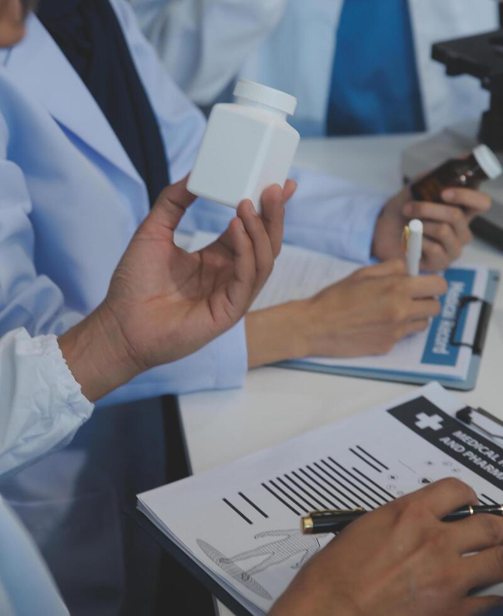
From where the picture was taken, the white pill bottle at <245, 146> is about seven hundred thirty-five millimetres away.
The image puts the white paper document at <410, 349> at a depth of nine hundred thirty-two millimetres.
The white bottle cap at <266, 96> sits seven hundred thirty-nine millimetres from the camera.
